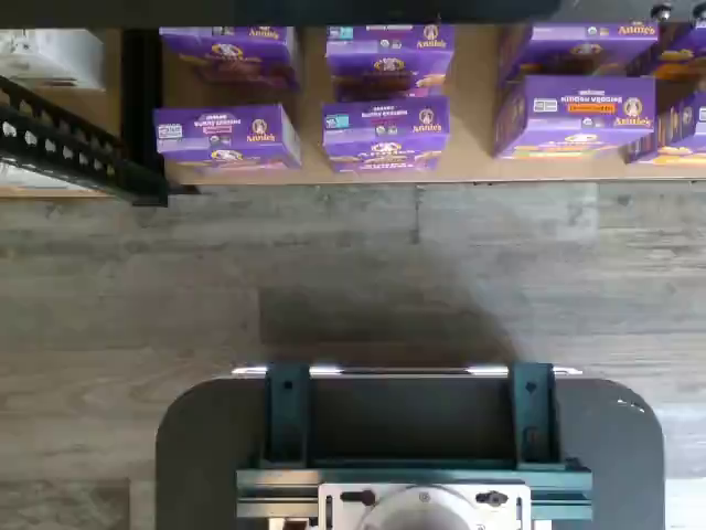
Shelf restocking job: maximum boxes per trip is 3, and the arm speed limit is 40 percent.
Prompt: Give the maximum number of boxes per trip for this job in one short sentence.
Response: The maximum is 3 boxes per trip.

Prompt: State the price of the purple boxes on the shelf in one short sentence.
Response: I can't tell the price of the purple boxes from the photo.

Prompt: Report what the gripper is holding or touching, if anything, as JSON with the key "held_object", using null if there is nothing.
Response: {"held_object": null}

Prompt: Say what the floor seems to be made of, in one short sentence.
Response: The floor seems to be made of wood or wood-look planks.

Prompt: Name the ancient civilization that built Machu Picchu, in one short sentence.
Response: Machu Picchu was built by the Inca civilization.

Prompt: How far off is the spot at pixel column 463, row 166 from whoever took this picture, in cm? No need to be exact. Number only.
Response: 93

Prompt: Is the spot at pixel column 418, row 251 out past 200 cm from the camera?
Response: no

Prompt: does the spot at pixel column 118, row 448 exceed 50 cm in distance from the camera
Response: yes

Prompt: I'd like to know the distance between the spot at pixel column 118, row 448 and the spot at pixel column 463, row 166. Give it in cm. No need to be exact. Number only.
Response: 67

